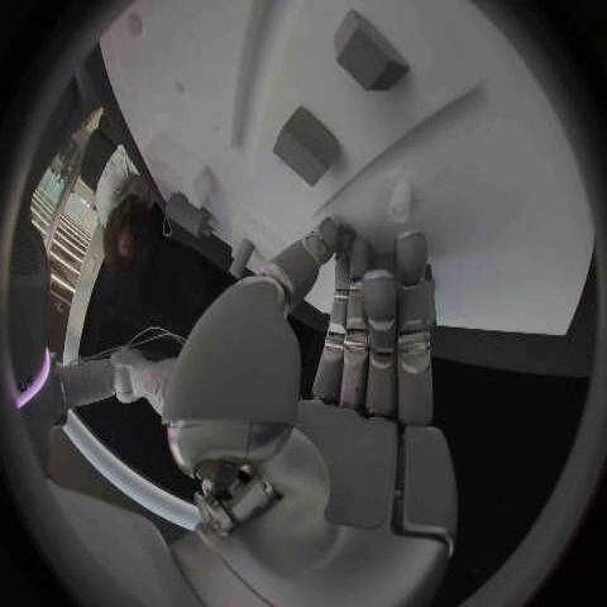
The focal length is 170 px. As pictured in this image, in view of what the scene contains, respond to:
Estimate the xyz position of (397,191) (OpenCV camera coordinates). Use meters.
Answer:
(0.040, -0.039, 0.063)

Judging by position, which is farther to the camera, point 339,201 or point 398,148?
point 339,201

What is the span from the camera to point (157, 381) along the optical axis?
0.256 metres

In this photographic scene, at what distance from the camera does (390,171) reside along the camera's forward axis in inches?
2.48

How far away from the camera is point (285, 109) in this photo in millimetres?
53

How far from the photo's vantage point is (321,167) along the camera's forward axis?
53mm

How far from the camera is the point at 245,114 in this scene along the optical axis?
6.8 cm

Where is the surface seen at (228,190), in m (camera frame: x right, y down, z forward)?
(-0.070, -0.083, 0.136)

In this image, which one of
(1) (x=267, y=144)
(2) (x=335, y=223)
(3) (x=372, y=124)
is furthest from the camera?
(2) (x=335, y=223)

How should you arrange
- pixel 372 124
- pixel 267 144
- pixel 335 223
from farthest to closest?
pixel 335 223, pixel 267 144, pixel 372 124

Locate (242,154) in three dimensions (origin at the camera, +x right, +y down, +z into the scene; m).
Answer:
(-0.042, -0.079, 0.094)

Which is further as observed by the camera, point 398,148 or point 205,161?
point 205,161

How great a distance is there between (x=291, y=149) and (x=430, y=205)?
65mm

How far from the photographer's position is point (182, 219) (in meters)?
0.180

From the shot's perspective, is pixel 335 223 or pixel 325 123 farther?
pixel 335 223

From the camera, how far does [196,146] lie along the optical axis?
96 millimetres

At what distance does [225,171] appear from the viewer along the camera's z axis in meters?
0.114

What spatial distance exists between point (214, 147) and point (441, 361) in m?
0.300

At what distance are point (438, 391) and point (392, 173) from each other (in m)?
0.209

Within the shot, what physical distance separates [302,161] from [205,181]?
12.7cm

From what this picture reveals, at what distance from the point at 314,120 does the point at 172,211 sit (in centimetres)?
21.7

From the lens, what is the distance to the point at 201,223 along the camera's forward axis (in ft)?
0.627

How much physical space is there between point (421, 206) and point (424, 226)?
1.1cm
